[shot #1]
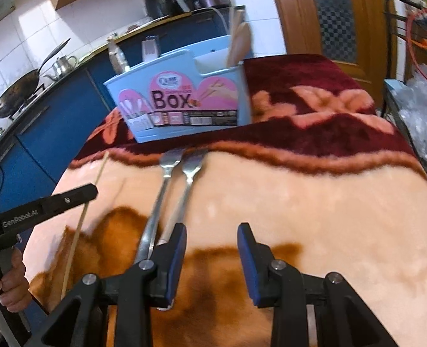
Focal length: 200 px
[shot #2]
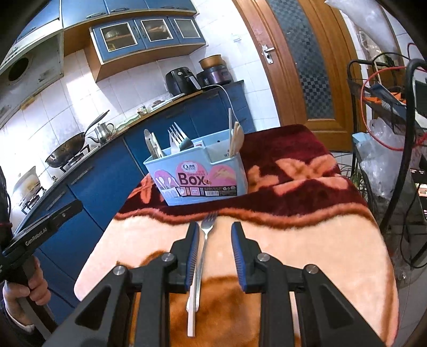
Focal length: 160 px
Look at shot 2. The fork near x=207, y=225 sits 0.256 metres from the camera.
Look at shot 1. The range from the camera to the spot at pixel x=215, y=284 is 0.119 metres.
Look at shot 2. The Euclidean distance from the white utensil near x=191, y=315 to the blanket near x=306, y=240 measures 0.169 metres.
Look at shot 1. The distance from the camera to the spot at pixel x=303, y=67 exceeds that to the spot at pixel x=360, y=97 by 0.114 metres.
